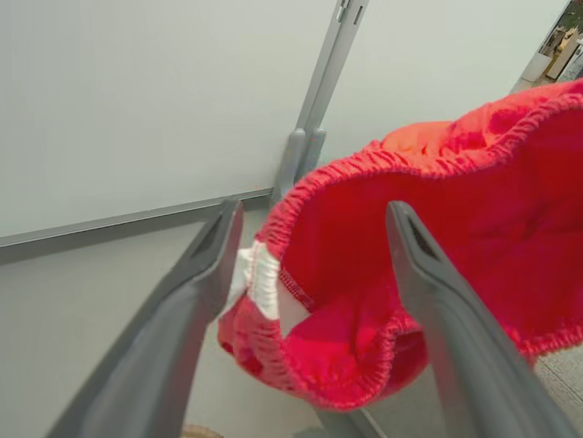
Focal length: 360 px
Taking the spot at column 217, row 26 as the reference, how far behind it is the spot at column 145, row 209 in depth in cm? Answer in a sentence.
The spot at column 145, row 209 is 15.1 centimetres farther back.
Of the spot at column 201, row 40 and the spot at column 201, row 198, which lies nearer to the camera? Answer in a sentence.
The spot at column 201, row 40 is closer to the camera.
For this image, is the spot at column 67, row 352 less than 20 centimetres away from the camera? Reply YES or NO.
NO
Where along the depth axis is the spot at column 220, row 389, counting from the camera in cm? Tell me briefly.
Depth: 54.4 centimetres.
